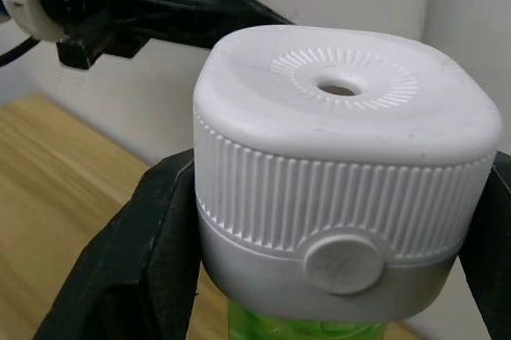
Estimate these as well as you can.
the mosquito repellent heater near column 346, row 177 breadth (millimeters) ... 51
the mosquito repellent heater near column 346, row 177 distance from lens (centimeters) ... 6
